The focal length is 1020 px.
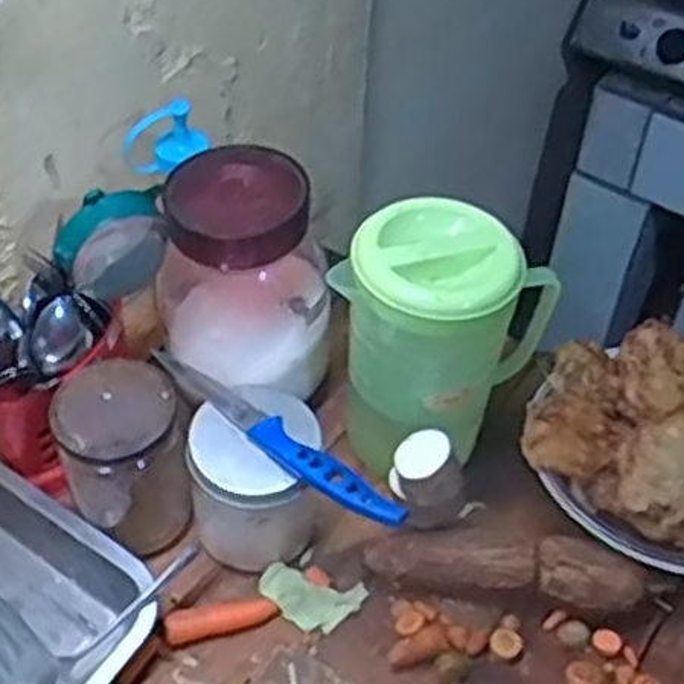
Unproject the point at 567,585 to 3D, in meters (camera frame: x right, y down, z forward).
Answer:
(0.146, 0.159, 0.698)

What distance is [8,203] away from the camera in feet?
2.423

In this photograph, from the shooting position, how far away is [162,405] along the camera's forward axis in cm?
66.6

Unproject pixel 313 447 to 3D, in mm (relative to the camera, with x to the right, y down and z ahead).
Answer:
(-20, 68, 671)

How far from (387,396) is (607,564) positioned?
17.7 cm

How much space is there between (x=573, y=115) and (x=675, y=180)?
185mm

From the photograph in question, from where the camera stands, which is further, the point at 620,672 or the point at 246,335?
the point at 246,335

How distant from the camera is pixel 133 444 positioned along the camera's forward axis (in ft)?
2.107

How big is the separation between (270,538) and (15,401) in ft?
0.654

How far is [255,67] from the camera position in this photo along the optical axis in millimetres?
921

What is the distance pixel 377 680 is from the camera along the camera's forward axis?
27.26 inches

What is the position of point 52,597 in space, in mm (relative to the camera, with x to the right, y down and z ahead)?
(-202, 178, 707)

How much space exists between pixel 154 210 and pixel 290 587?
0.915 ft

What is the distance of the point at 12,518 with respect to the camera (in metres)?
0.735

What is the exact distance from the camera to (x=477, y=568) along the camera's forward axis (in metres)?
0.702

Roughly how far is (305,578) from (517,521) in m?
0.158

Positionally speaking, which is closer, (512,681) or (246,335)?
(512,681)

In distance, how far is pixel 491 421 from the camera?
794mm

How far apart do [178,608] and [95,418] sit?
0.487 feet

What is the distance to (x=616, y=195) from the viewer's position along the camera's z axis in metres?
1.565
